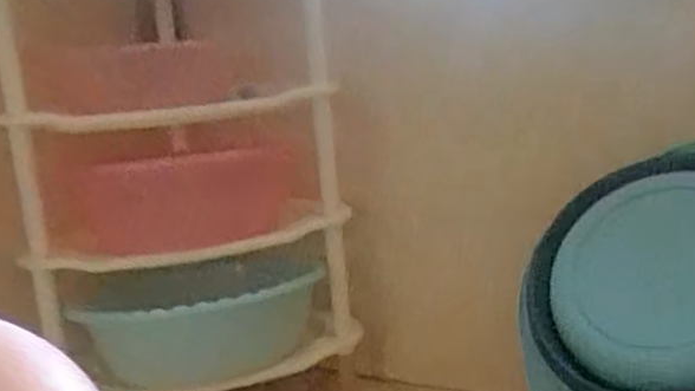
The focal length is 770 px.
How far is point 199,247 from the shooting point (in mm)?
1128

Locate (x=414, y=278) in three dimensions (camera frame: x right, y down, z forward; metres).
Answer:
(0.113, 0.139, 1.297)

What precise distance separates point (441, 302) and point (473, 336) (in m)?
0.075

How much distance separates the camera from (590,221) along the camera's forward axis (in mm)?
961

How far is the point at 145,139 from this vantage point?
41.59 inches

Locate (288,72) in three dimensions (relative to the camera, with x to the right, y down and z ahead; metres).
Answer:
(-0.098, -0.209, 1.318)

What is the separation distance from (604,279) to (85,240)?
698 mm

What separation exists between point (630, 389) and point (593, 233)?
0.216 meters

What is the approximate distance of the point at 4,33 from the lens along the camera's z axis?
41.12 inches

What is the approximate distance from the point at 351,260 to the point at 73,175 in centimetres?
47.9

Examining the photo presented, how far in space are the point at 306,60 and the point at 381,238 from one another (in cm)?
32.1

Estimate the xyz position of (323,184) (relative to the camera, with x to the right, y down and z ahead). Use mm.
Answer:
(-36, -16, 1171)

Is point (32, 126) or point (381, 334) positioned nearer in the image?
point (32, 126)

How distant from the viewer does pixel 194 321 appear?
3.837 ft

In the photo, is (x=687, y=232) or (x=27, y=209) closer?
(x=687, y=232)

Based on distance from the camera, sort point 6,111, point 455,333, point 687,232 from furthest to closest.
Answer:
point 455,333, point 6,111, point 687,232

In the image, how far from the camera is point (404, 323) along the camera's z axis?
131.6cm

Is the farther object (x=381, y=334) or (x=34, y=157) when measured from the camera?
(x=381, y=334)

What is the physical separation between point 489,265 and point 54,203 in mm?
653

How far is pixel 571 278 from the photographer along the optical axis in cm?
93.0

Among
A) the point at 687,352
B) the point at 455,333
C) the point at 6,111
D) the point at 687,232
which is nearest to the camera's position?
the point at 687,352

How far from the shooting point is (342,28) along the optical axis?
44.33 inches

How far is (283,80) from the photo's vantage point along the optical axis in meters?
1.343
